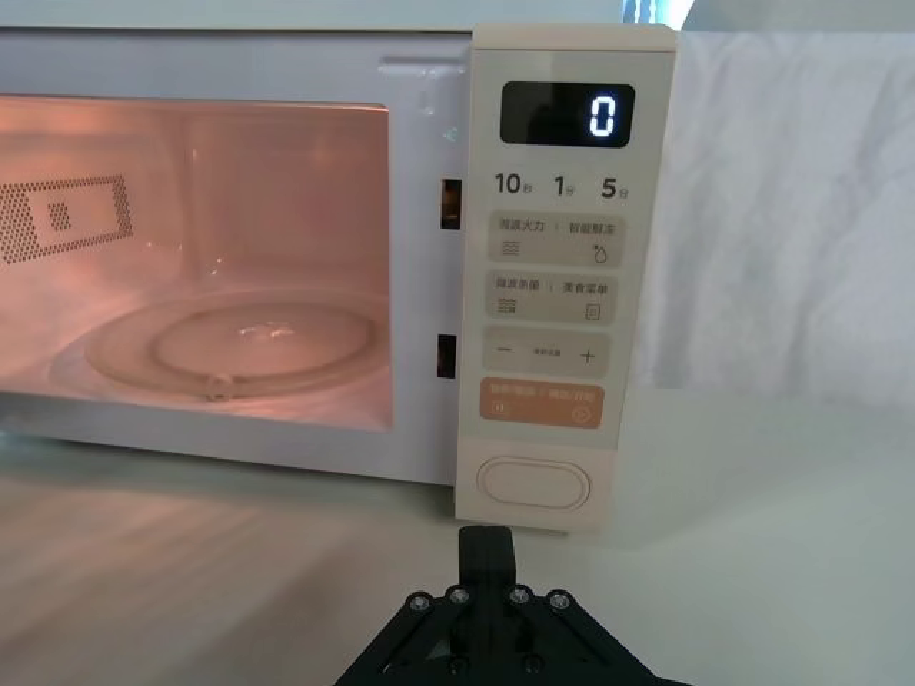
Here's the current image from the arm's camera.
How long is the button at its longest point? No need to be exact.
58 millimeters
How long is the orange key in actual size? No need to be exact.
58 millimeters
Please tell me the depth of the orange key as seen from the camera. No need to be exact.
272 millimeters
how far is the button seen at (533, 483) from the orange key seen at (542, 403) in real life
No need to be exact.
46 millimeters
